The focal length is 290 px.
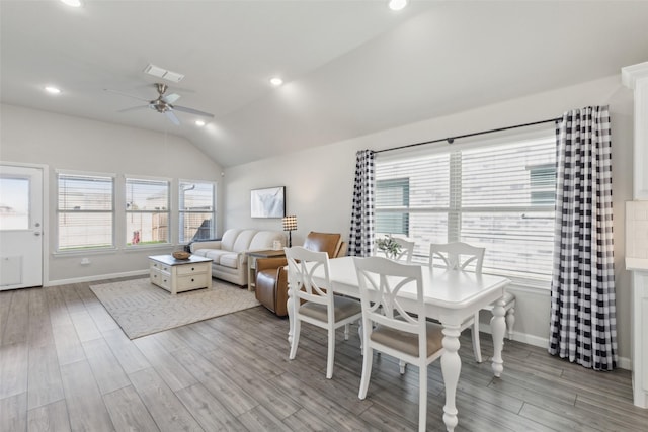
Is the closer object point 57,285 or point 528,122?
point 528,122

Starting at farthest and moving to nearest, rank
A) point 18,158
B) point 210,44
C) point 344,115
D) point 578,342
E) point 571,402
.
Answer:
point 18,158
point 344,115
point 210,44
point 578,342
point 571,402

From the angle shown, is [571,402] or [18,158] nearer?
[571,402]

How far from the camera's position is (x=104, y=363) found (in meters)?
2.52

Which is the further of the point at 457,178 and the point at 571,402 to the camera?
the point at 457,178

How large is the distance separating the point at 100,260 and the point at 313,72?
5404mm

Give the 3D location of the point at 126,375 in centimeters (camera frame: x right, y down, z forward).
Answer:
(-158, 128, 233)

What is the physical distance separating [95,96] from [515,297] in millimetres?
6270

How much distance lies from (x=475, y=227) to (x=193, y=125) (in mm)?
5497

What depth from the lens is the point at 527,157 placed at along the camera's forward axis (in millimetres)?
2957

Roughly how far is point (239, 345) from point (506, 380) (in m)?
2.33

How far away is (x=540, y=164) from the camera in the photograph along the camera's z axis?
288cm

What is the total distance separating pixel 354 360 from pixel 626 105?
10.3ft

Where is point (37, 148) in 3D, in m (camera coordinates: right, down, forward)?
(-4.96, -1.18, 5.07)

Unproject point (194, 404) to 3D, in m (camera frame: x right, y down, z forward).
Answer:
(-0.88, 1.28, 1.99)

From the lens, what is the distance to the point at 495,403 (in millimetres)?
1990

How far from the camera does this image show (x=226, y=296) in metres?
4.49

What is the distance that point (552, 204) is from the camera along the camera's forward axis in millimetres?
2807

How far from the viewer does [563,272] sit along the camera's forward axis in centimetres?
259

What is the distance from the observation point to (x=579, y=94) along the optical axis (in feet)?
8.61

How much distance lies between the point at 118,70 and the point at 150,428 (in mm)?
3883

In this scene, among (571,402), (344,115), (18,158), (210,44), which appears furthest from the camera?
(18,158)

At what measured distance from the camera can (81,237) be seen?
5551 mm
